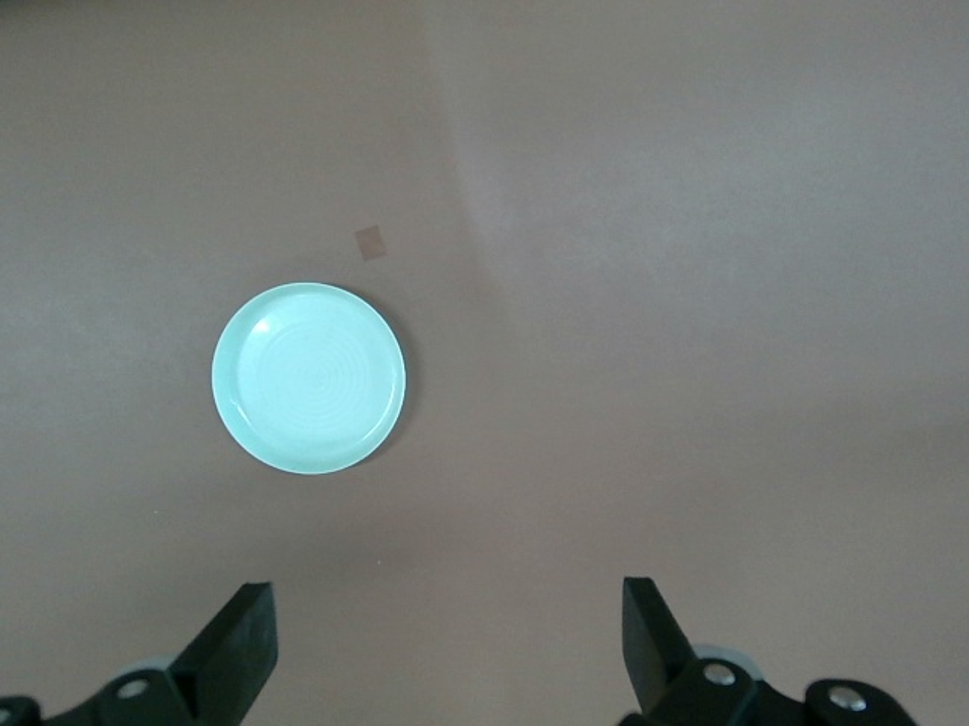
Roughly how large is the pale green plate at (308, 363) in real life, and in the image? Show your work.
Real size ≈ 18.5 cm
Edges: (212, 378), (405, 378)
Size in the image = 405 − 212 = 193 px
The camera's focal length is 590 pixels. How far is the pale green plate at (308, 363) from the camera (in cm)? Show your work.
Distance = focal length × real size ÷ size in the image = 590 × 18.5 ÷ 193 = 56.6 cm
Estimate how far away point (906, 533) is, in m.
0.60
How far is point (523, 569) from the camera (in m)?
0.59
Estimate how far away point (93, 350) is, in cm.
56.9
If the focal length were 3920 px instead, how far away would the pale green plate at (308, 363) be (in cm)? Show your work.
Distance = focal length × real size ÷ size in the image = 3920 × 18.5 ÷ 193 = 375.8 cm
